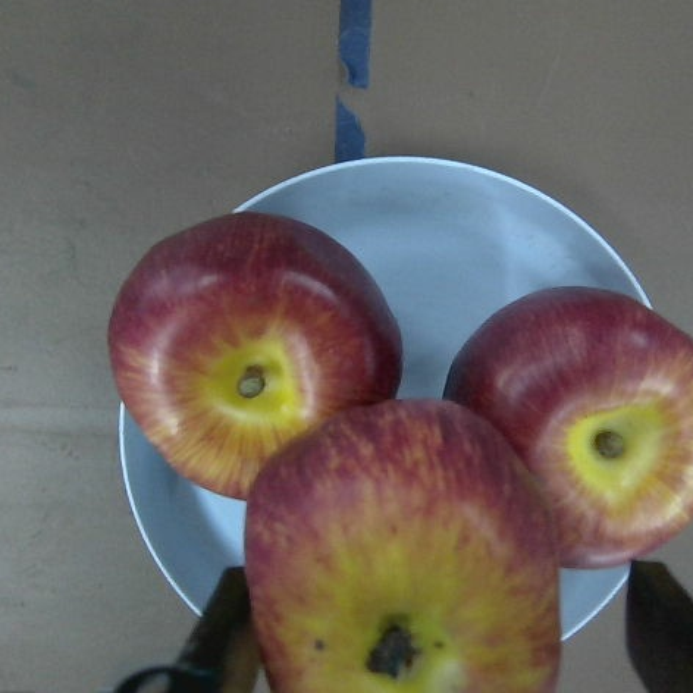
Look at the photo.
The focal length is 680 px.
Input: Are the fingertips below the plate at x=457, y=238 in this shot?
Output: Yes.
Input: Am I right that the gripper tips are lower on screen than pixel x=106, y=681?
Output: No.
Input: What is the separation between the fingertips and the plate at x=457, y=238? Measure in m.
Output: Around 0.114 meters to the plate at x=457, y=238.
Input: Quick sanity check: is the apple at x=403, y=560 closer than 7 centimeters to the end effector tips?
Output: Yes
